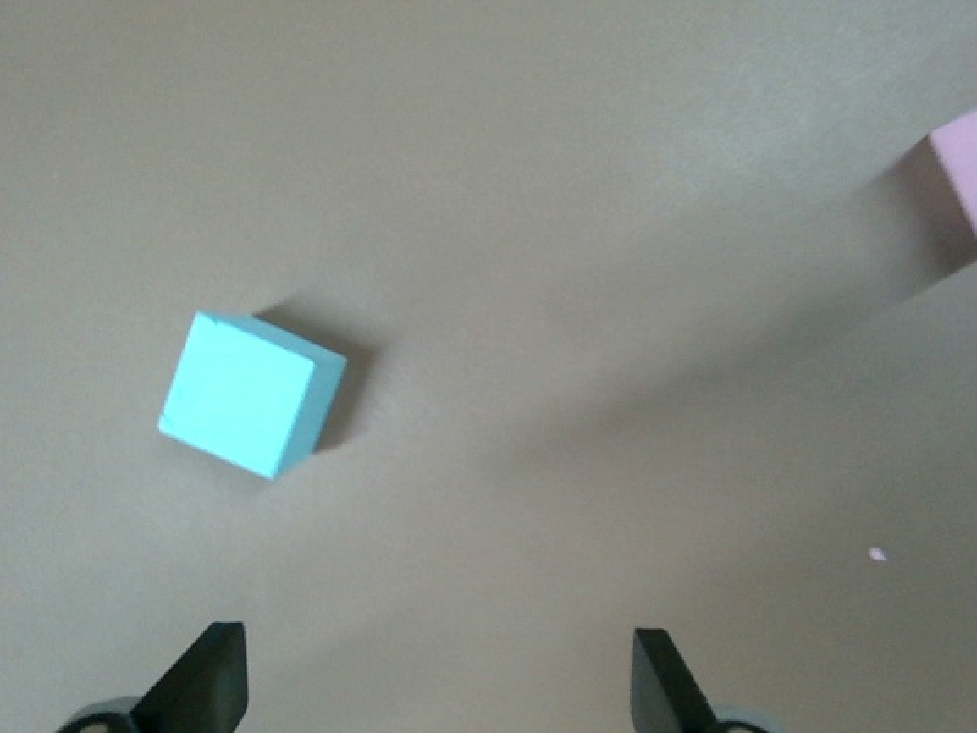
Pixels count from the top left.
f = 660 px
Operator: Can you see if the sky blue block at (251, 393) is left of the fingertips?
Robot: yes
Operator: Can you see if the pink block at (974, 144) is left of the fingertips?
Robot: no
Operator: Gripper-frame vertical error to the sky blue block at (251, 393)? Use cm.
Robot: up 6.0 cm
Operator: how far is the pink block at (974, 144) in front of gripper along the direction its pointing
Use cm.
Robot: about 15.4 cm
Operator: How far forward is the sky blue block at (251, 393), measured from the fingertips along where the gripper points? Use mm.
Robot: about 123 mm
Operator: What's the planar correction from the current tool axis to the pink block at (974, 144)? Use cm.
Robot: right 23.9 cm, then up 17.4 cm
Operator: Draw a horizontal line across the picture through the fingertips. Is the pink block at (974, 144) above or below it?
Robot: above
